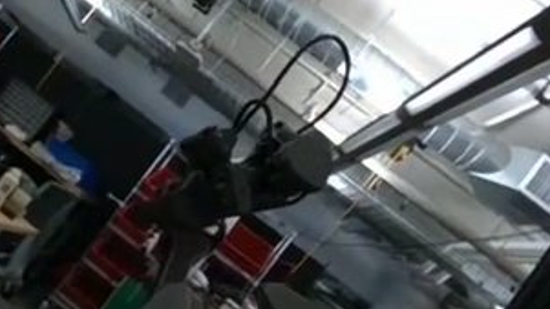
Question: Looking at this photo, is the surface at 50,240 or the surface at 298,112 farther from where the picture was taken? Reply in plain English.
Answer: The surface at 298,112 is more distant.

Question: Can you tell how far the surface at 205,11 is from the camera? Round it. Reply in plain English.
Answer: The depth is 440 cm.

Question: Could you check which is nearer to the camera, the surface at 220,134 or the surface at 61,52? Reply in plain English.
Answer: It looks like the surface at 220,134 is nearer.

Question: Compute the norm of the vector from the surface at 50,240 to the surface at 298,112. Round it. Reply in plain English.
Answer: About 202 cm.

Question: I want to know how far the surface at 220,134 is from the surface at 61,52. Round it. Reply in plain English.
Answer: roughly 421 cm

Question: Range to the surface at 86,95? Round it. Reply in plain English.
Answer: That's 425 cm.

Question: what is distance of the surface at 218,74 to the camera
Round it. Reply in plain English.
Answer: Its depth is about 459 cm.

